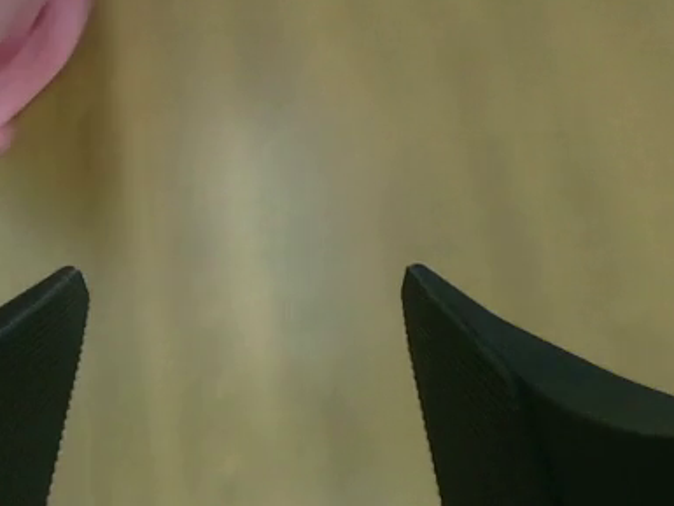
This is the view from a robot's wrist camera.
(1) Estimate depth: the point at column 358, row 454. (Unit: cm)
Solution: 45.0 centimeters
(2) Checking: how far is the point at column 561, row 394 from the point at column 400, row 312 in cm?
Solution: 39.9 centimeters
(3) How far are the point at column 456, row 230 and the point at column 622, row 91 from each other in cm?
Solution: 15.6 centimeters
(4) camera to the point at column 622, row 91 distance pls
(Unit: cm)
Solution: 51.1 centimeters
(5) Does the point at column 610, row 18 appear deeper in the image than the point at column 561, row 394? Return a boolean.
Solution: true
(6) What distance separates the point at column 634, row 202 from the camera in cm?
Solution: 49.8 centimeters
(7) If I'm looking through this camera, how far away is the point at column 400, row 312 in cm?
Solution: 48.2 centimeters
(8) What is the distance between the point at column 358, row 454 and the point at column 610, row 18, measured point to point in cm?
Solution: 36.4 centimeters
